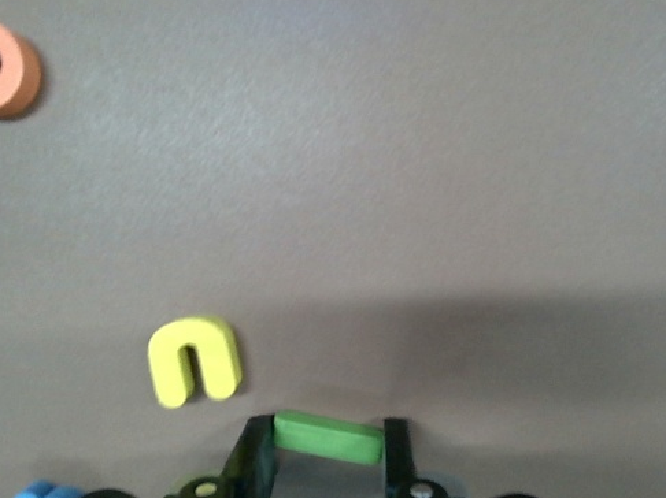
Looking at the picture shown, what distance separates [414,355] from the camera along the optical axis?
154 millimetres

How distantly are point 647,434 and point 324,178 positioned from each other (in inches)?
4.80

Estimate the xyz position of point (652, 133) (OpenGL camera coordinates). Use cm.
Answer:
(9.2, 3.3, -14.6)

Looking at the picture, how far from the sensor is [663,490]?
0.491ft

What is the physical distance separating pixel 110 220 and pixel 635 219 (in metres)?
0.153

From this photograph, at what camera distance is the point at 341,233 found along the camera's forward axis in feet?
0.507

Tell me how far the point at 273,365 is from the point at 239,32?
9.8cm

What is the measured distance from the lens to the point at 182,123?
0.515ft

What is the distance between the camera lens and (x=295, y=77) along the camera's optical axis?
0.154 meters

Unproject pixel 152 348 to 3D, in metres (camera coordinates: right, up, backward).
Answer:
(-0.050, -0.028, -0.151)

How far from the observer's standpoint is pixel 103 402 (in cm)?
16.2

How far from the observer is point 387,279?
154mm

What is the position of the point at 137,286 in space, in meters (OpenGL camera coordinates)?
(-0.057, -0.011, -0.160)

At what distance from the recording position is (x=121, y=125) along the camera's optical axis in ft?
0.520

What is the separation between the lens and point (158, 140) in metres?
0.158

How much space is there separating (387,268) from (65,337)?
3.87 inches

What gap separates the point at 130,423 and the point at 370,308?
3.16 inches

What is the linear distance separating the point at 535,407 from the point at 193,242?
4.39 inches
